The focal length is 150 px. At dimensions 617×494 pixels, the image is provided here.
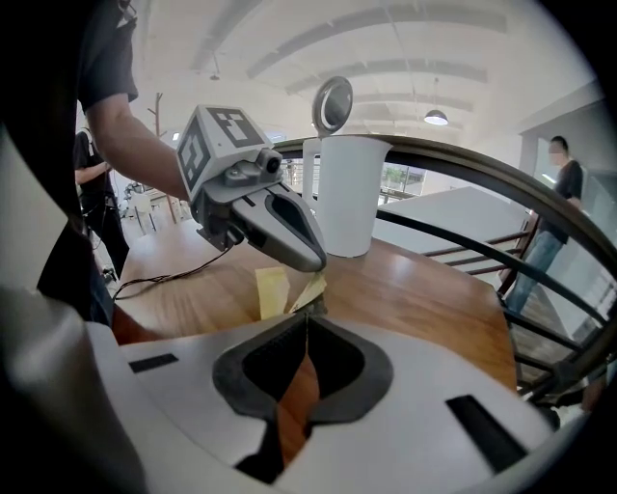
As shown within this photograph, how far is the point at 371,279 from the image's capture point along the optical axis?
0.25 meters

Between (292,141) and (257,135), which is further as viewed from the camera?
(292,141)

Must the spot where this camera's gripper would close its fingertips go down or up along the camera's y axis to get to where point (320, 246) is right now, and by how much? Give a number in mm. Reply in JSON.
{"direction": "up", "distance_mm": 48}

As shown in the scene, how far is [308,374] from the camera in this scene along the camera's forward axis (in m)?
0.12

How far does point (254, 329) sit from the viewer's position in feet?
0.25

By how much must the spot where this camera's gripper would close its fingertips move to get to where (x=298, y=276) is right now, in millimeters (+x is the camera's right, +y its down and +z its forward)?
(-12, 9, 152)

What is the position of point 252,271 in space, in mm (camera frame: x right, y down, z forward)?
(-109, 56, 264)

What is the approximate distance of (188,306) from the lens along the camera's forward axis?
0.18 m

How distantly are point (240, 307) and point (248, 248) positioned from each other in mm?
171

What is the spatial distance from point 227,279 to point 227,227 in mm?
134

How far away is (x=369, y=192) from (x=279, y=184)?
17.7 cm

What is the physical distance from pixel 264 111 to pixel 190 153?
5.59m

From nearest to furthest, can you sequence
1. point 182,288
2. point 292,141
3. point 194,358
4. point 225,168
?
point 194,358
point 225,168
point 182,288
point 292,141

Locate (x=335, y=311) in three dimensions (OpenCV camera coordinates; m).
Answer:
(0.037, 0.100, 0.196)

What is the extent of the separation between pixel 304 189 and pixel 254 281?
10.42 inches

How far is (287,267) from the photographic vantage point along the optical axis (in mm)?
279

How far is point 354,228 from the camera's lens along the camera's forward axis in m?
0.29

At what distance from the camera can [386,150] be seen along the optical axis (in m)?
0.22

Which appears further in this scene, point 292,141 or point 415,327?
point 292,141

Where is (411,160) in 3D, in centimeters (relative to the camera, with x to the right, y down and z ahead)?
(28.1, -22.4, 31.9)

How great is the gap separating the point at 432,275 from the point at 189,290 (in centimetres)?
48.3

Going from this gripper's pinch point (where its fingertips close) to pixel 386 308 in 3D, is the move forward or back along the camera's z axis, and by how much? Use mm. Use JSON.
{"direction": "forward", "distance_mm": 91}

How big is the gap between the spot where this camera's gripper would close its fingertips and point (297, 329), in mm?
15

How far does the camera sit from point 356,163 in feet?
0.76

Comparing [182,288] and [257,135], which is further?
[182,288]

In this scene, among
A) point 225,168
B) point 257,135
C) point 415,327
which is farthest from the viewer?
point 415,327

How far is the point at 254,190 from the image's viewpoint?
5.33 inches
